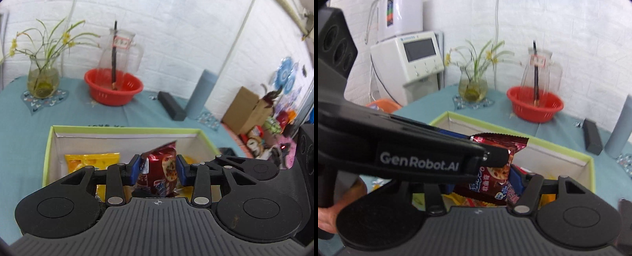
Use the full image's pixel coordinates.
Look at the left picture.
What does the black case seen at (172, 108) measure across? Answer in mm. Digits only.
53
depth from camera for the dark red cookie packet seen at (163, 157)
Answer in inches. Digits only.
5.5
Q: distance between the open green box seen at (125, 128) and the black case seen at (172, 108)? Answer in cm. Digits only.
28.0
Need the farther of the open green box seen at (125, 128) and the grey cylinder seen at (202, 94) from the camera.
grey cylinder
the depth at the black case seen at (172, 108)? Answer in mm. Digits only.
478
